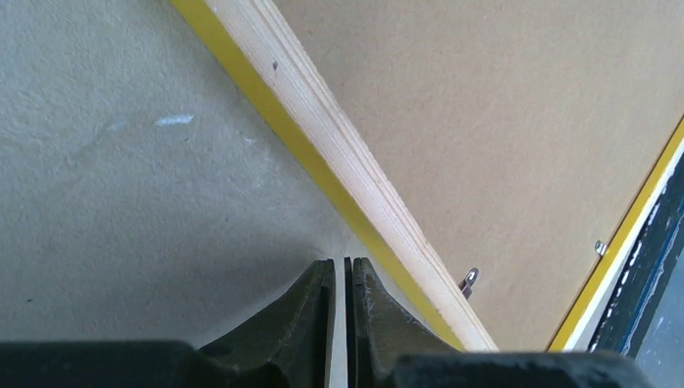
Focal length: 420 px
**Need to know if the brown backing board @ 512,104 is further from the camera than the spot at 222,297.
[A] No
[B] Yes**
[B]

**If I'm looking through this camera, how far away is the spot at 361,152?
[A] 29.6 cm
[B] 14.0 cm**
[B]

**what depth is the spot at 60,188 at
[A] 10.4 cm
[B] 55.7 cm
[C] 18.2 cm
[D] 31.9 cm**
[A]

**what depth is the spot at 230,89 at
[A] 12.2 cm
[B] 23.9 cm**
[A]

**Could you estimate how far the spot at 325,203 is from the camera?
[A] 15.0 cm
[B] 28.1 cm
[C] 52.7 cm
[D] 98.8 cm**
[A]

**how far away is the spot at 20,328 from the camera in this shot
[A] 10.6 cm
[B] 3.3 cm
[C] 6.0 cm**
[A]

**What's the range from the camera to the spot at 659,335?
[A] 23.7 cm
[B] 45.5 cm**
[B]

